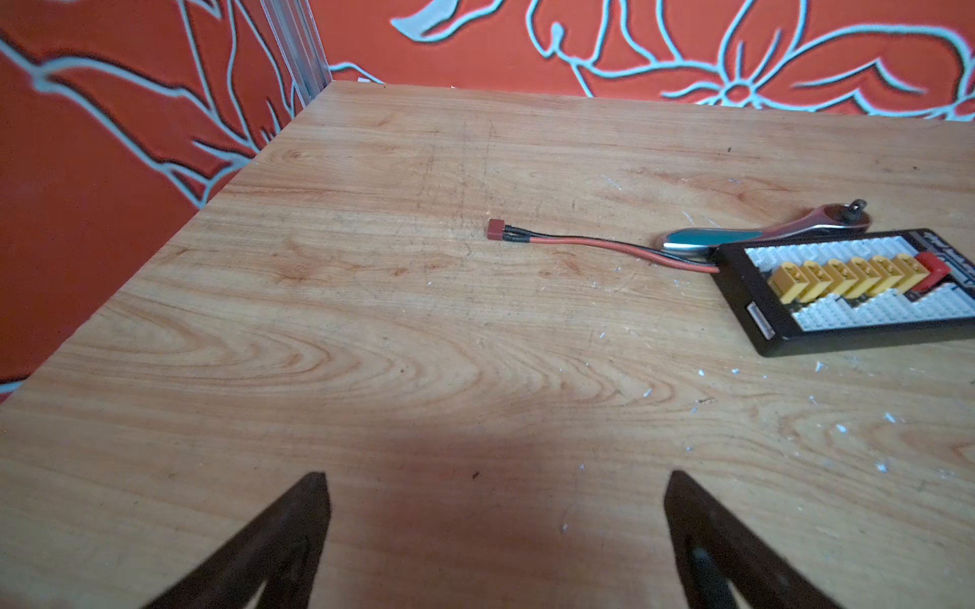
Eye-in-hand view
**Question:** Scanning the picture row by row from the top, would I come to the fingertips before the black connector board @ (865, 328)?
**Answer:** no

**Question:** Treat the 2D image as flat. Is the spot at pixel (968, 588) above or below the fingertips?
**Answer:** below

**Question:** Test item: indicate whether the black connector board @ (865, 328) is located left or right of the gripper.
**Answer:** right

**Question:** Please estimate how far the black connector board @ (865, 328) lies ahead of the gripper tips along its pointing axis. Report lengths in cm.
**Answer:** 8.9

